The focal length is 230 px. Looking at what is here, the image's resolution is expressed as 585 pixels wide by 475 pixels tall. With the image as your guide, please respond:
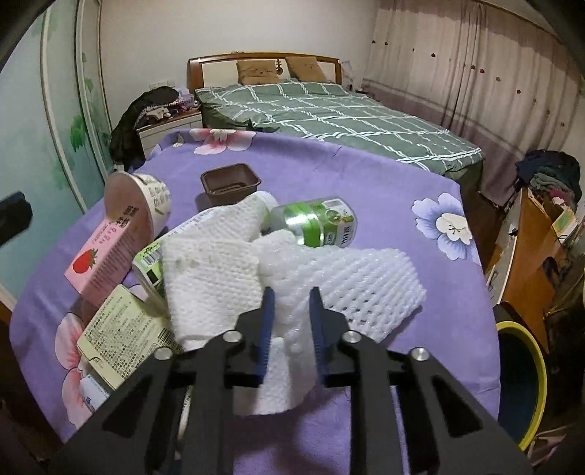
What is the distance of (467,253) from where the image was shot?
0.231 meters

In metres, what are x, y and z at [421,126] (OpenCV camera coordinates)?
(1.072, -0.918, 1.446)

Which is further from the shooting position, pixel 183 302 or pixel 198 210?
pixel 198 210

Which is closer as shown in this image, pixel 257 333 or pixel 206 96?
pixel 257 333

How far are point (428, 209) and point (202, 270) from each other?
314mm

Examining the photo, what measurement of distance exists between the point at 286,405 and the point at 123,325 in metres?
0.129

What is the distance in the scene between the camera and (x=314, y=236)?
192 mm

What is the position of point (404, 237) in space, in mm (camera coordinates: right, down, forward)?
(140, -2, 252)

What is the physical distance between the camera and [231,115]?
4.263ft

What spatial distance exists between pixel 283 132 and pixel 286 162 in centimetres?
70.5

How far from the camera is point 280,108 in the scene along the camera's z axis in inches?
55.70

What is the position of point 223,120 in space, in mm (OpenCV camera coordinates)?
(-458, -821, 1349)

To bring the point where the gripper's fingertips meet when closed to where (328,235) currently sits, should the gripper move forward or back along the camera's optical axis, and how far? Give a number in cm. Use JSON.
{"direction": "forward", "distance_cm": 6.8}

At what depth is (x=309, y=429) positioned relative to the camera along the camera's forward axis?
0.113 meters

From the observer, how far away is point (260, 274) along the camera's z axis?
0.458 ft

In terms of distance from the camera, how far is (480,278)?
0.201m

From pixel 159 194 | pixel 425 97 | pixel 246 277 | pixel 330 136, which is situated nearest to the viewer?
pixel 246 277

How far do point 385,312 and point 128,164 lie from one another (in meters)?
2.190

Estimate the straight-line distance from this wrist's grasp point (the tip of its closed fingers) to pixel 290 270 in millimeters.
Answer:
19

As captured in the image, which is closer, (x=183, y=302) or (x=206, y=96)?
(x=183, y=302)

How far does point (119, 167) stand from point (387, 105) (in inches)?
132.28

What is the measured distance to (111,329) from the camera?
12.1cm

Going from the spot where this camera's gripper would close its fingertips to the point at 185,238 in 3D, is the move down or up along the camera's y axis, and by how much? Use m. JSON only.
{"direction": "up", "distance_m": 0.037}

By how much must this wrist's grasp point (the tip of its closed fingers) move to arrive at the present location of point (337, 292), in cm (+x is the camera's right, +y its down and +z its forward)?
(2.9, -0.2, 0.9)

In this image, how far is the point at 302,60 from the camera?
6.534ft

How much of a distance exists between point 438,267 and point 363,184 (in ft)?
0.563

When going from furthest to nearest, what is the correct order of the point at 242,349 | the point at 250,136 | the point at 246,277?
the point at 250,136 → the point at 246,277 → the point at 242,349
